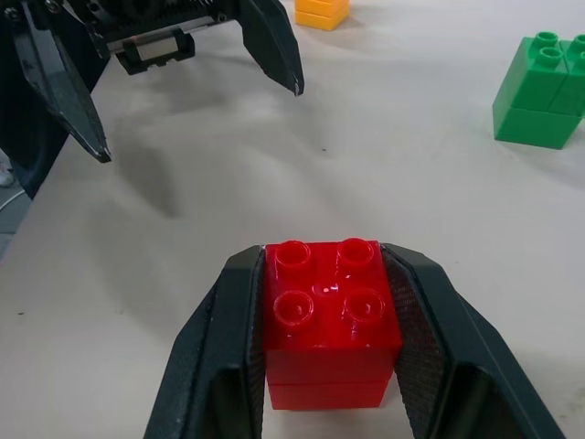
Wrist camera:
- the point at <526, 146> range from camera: 17.6 cm
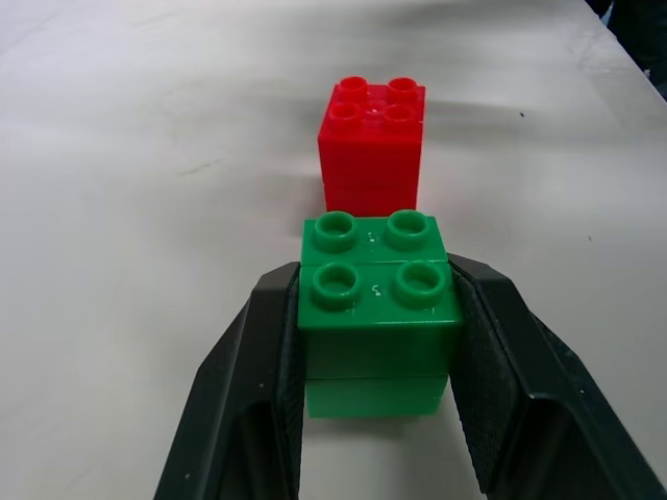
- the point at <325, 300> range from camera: 7.7 cm
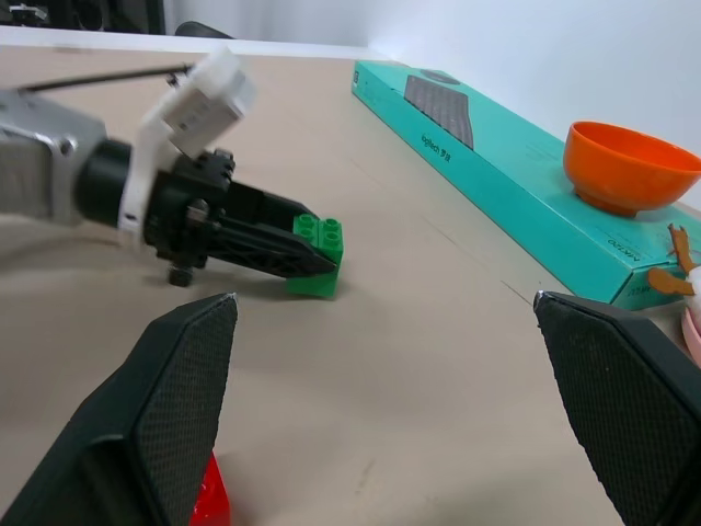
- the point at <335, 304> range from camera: 26.9 cm
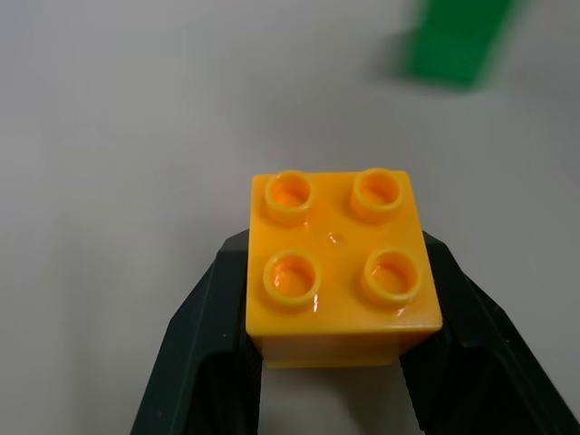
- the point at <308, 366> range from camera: 8.2 cm
